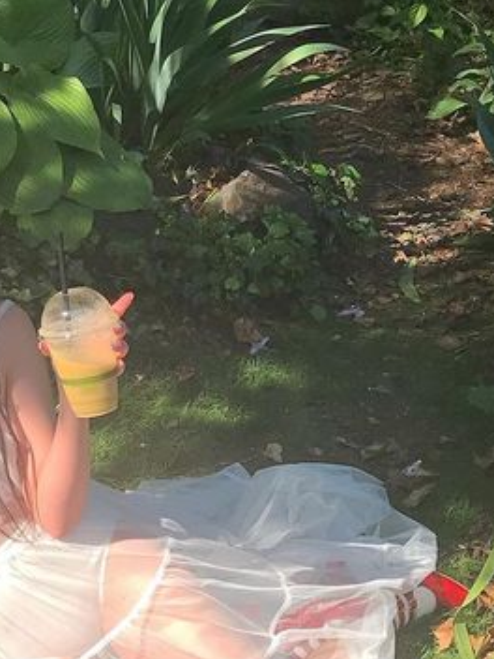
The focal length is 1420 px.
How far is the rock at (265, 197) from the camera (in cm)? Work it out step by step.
Endpoints: (203, 206), (310, 197)
Physical size ≈ 35.8 cm
Apparent size = sqrt((310 - 203)^2 + (206 - 197)^2) = 107 px
Depth = focal length * physical size / apparent size = 1420 * 35.8 / 107 = 475.1 cm
